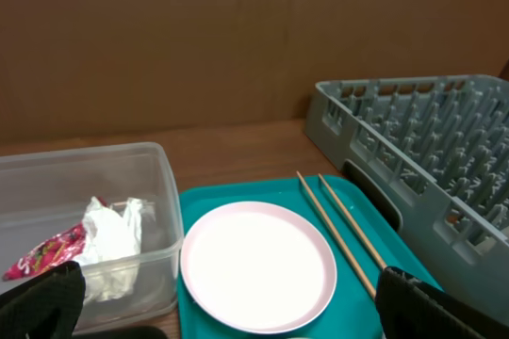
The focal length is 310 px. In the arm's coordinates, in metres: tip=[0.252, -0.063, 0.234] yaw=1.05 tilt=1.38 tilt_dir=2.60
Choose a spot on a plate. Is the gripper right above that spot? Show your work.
Plate: pixel (259, 262)
Going straight down, the gripper lands: below the picture
Gap right in the picture ≈ 0.055 m
Gap up in the picture ≈ 0.178 m
Picture right, in the arm's axes = (cos(yaw), sin(yaw)) = (cos(1.05), sin(1.05)) = (0.498, 0.867)
Picture up, in the arm's axes = (-sin(yaw), cos(yaw)) = (-0.867, 0.498)
Move = gap right · picture right + gap up · picture up = 0.055 · (0.498, 0.867) + 0.178 · (-0.867, 0.498) = (-0.127, 0.136) m
New position = tip + move = (0.252, -0.063) + (-0.127, 0.136) = (0.125, 0.073) m
Length of the move = √((-0.127)² + 0.136²) = 0.186 m
Lined up (within 0.02 m)? 0.186 ≥ 0.02, so no
